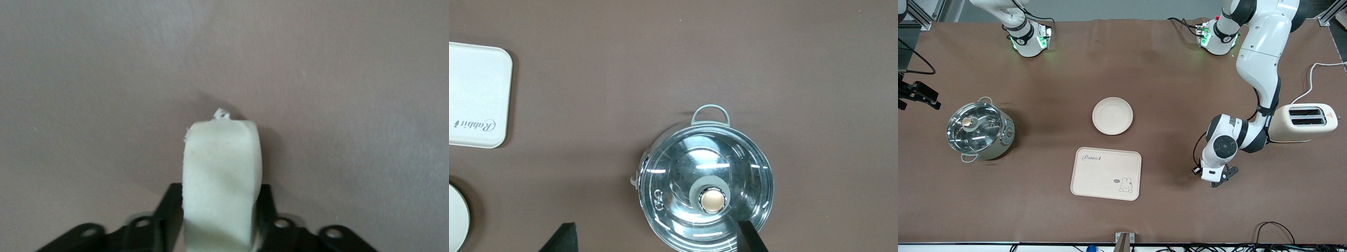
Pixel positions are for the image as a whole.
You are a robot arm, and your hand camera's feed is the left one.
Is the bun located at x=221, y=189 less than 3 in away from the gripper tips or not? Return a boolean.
true

